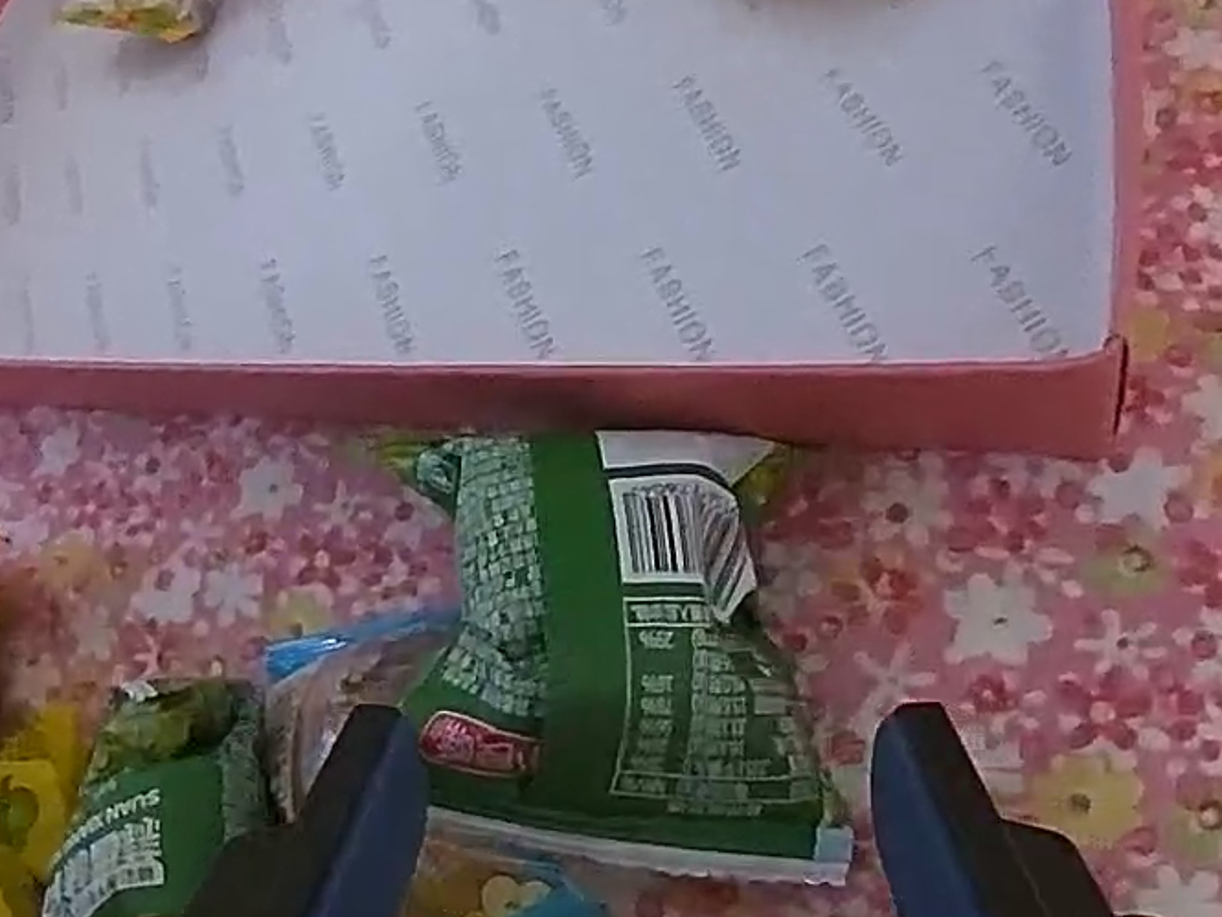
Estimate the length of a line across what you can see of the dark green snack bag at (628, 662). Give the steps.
Actual span ~ 5.1 cm
Opposite edges: (628, 432), (628, 862)
Span in the image = 862 - 432 = 430 px
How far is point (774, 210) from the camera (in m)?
0.177
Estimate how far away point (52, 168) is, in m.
0.251
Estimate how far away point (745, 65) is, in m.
0.190
